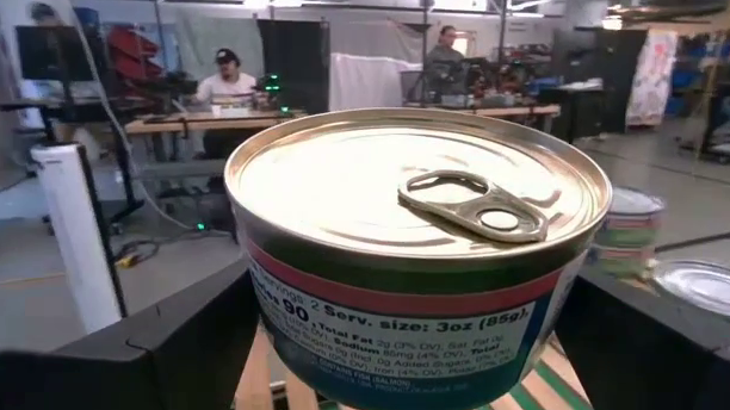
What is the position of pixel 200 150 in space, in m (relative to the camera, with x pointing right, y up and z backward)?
(-1.274, 0.421, -3.018)

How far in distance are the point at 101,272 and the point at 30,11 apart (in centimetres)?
294.7

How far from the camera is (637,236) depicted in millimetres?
335

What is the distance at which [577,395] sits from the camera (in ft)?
0.733

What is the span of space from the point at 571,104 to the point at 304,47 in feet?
9.705

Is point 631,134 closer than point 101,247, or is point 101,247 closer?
point 101,247

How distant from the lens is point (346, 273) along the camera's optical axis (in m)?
0.063

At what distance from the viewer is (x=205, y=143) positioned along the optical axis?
2.923 metres

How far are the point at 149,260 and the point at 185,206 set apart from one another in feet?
2.289

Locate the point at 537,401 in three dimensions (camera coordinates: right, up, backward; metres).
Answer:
(0.100, -0.114, -0.219)

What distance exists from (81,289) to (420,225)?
6.541ft

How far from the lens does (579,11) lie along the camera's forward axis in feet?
14.612

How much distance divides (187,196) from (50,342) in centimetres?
150.7

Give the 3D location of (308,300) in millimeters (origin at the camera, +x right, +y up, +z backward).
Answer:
(-10, -17, -69)

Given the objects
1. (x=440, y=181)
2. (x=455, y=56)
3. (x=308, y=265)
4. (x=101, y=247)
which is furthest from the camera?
(x=455, y=56)

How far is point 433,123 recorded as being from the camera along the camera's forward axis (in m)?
0.120

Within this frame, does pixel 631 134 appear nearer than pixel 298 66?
No

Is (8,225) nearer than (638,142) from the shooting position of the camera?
Yes

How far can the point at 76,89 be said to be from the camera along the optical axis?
9.050 feet

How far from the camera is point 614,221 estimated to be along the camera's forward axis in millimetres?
333

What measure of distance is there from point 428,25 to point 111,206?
349.6 centimetres

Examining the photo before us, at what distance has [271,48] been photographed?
3.075 metres

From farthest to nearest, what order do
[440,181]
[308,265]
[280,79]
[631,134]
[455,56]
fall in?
[631,134], [455,56], [280,79], [440,181], [308,265]
